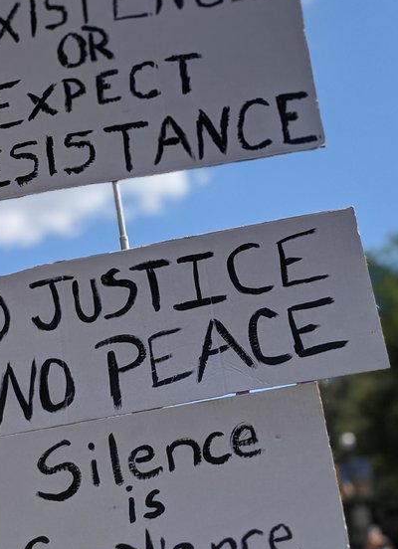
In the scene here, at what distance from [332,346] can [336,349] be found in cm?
1

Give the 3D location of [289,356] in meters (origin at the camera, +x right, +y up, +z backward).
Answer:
(0.25, -0.23, -2.62)

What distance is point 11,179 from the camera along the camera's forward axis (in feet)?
9.45

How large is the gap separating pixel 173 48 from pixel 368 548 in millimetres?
10105

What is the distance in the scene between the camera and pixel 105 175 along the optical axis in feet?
9.30

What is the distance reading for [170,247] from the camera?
2728 millimetres

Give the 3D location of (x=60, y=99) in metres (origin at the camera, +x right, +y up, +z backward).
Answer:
(-0.43, 0.55, -2.92)

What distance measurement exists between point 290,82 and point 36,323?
105 cm

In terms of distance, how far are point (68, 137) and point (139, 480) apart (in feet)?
3.45

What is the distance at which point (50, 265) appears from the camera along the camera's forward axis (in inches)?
108

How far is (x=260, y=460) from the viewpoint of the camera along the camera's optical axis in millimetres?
2591

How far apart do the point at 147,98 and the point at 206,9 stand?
1.18ft

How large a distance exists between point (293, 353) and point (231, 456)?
33 centimetres

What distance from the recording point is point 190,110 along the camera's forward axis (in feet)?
9.37

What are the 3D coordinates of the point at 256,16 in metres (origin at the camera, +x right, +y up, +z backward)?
(0.18, 0.81, -2.93)

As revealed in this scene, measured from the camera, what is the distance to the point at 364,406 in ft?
139

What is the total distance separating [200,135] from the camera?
9.29 feet

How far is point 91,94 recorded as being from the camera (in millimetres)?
2907
